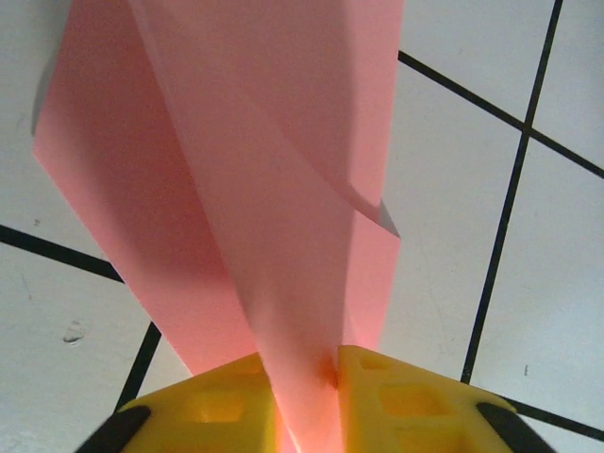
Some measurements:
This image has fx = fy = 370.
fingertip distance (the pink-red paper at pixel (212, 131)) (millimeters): 67
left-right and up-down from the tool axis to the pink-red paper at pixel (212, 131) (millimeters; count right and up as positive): -26, 51
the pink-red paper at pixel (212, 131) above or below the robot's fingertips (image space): above
